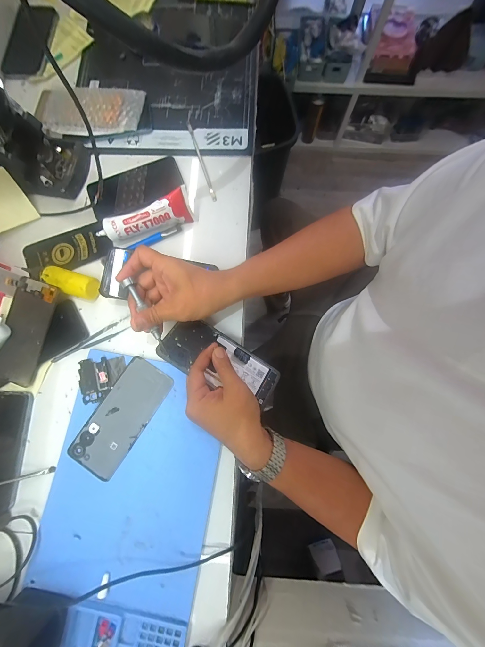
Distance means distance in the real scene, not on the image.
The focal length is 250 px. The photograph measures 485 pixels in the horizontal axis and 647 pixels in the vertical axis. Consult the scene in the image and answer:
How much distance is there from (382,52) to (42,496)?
5.743 feet

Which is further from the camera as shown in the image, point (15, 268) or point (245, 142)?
point (245, 142)

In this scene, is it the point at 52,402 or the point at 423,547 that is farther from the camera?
the point at 52,402

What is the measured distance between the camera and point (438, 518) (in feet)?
0.64

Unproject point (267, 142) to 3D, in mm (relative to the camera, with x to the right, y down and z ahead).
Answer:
(97, -698, 967)

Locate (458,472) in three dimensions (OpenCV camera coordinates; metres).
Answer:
(0.157, 0.108, 0.182)

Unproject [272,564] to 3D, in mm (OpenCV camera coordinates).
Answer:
(114, 913, 951)

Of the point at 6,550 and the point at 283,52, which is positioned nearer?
the point at 6,550

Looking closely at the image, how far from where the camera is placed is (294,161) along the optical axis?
52.20 inches

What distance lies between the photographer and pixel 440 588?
19.8 centimetres

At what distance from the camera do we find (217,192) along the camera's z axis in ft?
1.39

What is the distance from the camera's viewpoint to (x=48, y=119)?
17.67 inches

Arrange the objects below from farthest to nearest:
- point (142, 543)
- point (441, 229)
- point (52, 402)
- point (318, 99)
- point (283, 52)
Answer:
point (318, 99), point (283, 52), point (52, 402), point (142, 543), point (441, 229)

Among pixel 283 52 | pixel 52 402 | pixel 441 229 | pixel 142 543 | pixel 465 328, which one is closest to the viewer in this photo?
pixel 465 328

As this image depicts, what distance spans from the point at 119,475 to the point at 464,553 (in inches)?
14.51

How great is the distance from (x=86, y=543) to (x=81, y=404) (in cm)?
17.4

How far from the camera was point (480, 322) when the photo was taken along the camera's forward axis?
18.6cm

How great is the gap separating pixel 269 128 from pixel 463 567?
3.822ft

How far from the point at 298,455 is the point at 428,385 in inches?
7.49

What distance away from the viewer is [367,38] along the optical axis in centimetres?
122.8

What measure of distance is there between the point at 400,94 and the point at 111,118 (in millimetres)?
1280

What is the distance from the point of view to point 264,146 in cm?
98.0

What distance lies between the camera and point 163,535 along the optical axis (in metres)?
0.33
